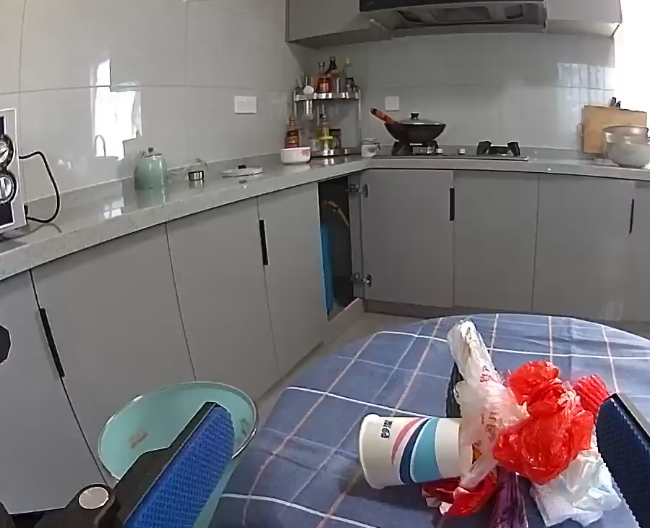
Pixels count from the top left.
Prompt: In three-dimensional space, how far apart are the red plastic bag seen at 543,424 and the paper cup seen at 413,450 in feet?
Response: 0.4 feet

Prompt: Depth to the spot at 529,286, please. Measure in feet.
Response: 6.2 feet

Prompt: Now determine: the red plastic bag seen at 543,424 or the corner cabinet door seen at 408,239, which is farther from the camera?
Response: the corner cabinet door

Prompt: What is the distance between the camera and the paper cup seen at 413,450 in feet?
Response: 1.1 feet

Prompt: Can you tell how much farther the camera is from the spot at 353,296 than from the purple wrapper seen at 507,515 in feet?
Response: 6.7 feet

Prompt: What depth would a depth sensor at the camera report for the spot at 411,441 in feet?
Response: 1.1 feet

